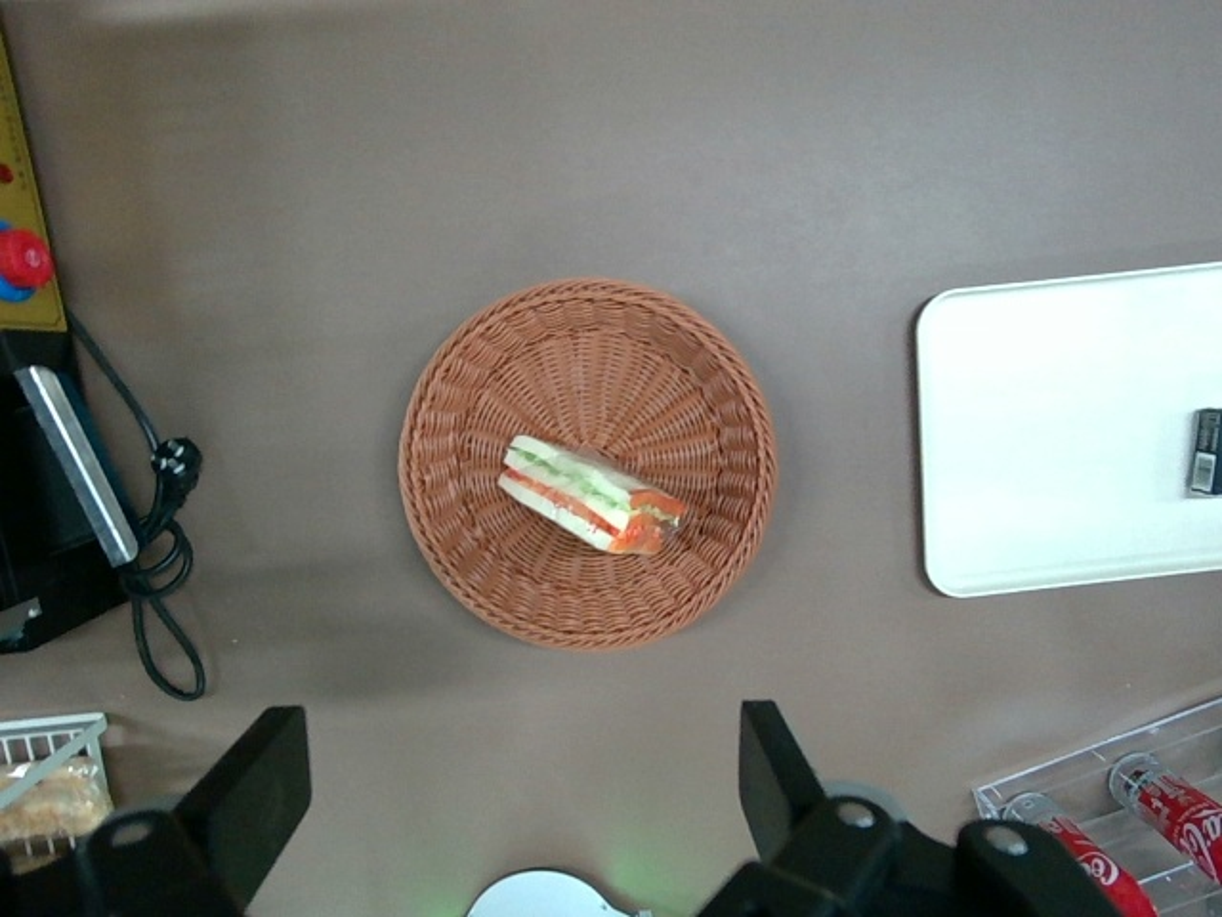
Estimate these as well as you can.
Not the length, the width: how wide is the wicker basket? 29.1 centimetres
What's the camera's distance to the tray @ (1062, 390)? 62.8 centimetres
